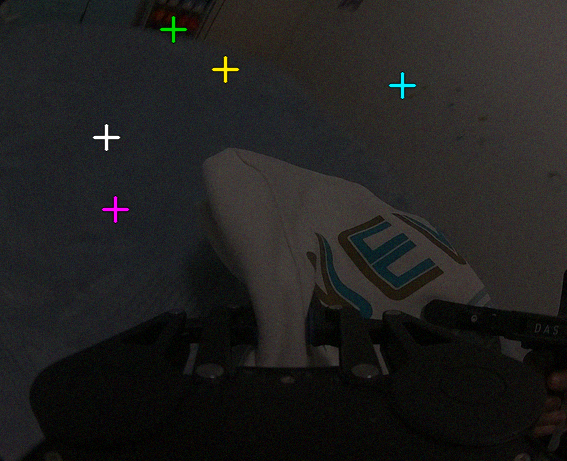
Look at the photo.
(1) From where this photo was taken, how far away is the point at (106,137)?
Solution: ~0.295 m.
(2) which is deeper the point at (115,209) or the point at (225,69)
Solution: The point at (225,69).
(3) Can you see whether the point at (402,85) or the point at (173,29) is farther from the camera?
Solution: The point at (173,29).
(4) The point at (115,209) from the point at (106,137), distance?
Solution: ~0.145 m.
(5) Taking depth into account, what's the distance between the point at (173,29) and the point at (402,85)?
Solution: ~1.837 m.
